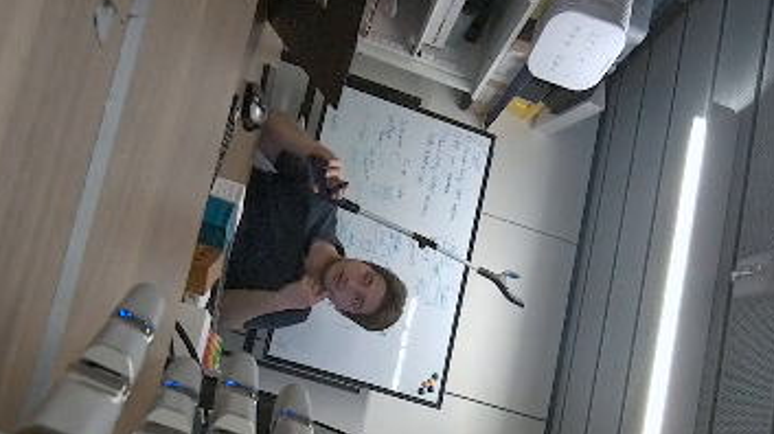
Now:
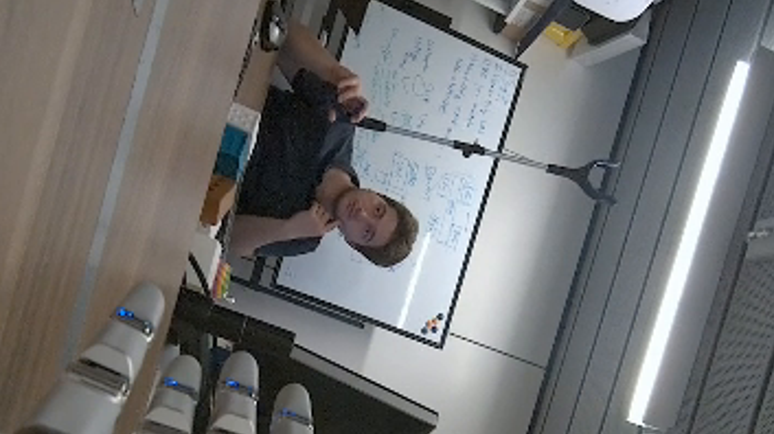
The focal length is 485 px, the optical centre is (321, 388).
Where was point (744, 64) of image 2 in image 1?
[701, 120]
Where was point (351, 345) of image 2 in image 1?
[348, 411]
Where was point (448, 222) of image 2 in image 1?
[435, 284]
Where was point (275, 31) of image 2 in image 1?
[256, 111]
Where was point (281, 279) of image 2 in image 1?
[273, 350]
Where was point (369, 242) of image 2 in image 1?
[359, 309]
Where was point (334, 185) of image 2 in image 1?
[321, 256]
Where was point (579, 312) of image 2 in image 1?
[573, 362]
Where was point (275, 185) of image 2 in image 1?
[263, 259]
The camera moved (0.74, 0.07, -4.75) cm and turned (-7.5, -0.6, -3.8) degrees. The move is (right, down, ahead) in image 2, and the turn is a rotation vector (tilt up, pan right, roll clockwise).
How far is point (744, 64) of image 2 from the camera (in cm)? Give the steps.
Match in image 1: (701, 120)
Lens distortion: small, but non-square pixels can throw off triangulation
Depth by eye ≈ 160.9 cm
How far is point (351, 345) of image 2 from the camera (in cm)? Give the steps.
Match in image 1: (348, 411)
Lens distortion: small
Without the rotation = (348, 411) rotated by (7.5, 0.6, 3.8) degrees = (354, 349)
Disparity in y = 349 - 345 = 4 px, too small to triangulate
Depth by eye ≈ 219.9 cm
